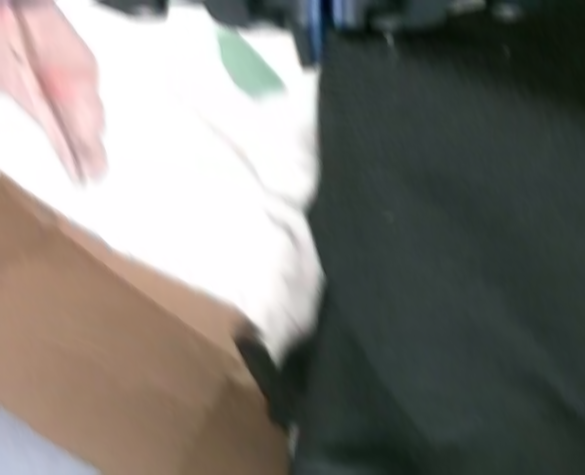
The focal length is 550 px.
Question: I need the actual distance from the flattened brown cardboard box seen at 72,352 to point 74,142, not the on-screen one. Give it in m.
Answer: 0.244 meters

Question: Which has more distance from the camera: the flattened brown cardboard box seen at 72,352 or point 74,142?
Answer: the flattened brown cardboard box seen at 72,352

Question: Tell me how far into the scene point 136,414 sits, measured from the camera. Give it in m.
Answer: 0.581 meters

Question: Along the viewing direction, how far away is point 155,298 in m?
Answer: 0.634 meters

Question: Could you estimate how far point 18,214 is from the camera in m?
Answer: 0.588 meters

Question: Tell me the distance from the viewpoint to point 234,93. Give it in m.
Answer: 0.354 meters

